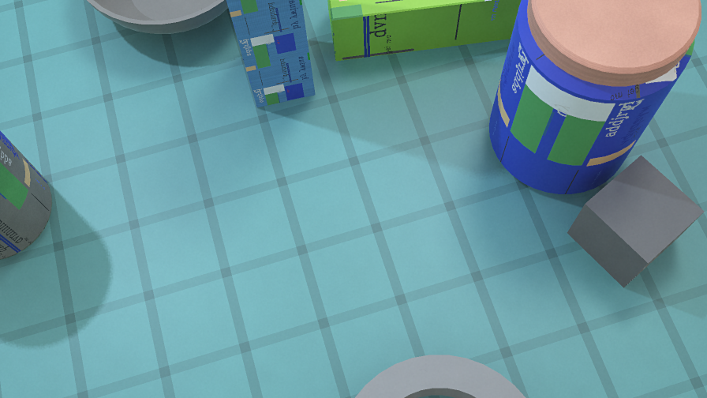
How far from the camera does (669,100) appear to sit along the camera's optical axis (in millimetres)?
507

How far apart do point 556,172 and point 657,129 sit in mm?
94

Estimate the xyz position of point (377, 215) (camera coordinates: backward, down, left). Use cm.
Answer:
(-48.2, 1.0, -1.5)

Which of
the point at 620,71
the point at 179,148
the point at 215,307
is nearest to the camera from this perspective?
the point at 620,71

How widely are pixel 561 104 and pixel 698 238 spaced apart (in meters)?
0.148

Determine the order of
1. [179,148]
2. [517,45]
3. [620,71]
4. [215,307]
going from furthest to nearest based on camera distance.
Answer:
[179,148] > [215,307] > [517,45] > [620,71]

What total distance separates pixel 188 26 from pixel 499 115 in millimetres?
205

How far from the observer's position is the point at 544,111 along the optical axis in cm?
40.5

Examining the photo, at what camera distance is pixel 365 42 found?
1.673 ft

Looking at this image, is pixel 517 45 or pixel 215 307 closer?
pixel 517 45

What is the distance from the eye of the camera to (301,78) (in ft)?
1.621

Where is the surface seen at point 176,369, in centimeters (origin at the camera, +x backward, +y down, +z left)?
(-44.9, 9.7, 10.1)

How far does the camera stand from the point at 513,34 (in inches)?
16.06

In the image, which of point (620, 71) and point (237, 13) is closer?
point (620, 71)

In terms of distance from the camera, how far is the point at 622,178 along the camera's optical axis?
1.436 ft

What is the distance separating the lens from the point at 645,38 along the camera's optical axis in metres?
0.364

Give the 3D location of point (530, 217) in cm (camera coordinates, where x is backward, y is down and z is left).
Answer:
(-47.9, 1.1, -10.8)

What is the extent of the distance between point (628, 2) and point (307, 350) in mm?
250

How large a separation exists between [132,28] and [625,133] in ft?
1.005

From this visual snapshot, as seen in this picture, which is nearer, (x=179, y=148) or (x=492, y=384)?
(x=492, y=384)

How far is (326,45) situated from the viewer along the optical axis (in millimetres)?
532

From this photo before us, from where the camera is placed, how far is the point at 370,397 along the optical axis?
0.416 meters

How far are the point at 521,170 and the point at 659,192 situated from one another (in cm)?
7.9
